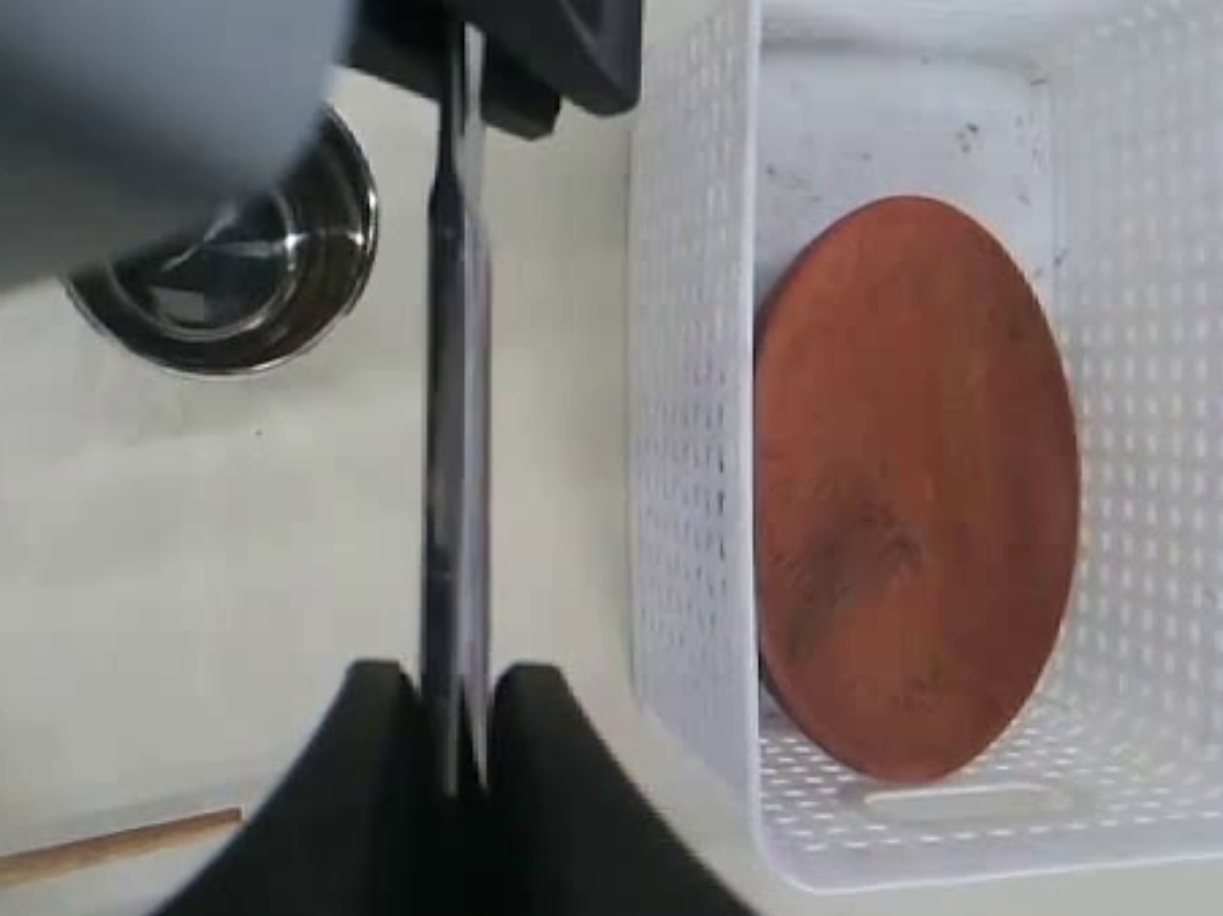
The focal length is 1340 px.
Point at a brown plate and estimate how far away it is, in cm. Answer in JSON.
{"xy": [914, 411], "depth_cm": 35.0}
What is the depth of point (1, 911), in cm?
34.0
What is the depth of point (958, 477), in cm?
35.9
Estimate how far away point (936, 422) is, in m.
0.354
